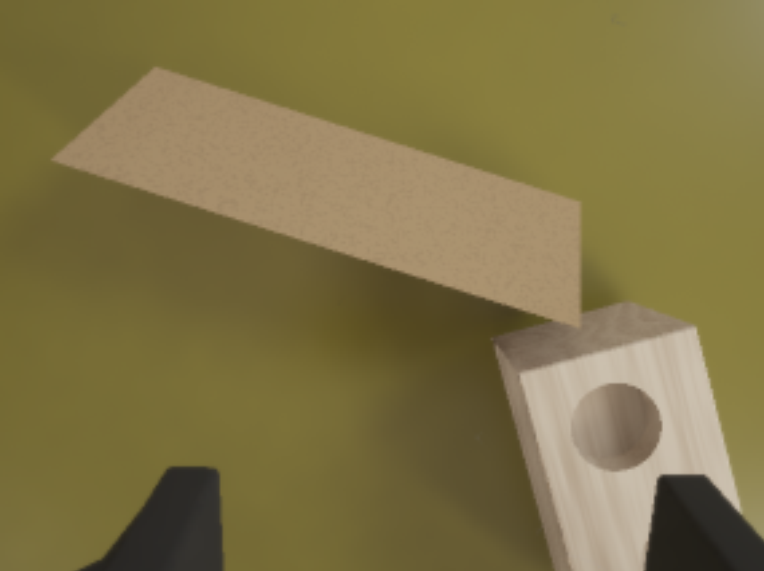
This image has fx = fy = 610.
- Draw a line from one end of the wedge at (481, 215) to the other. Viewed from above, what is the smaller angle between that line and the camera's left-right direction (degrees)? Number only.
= 17
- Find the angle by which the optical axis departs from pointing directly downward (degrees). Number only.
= 7
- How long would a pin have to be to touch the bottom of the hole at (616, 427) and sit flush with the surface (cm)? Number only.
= 0.9
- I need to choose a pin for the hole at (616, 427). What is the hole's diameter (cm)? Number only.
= 2.3
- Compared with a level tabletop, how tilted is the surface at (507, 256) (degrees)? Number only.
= 50
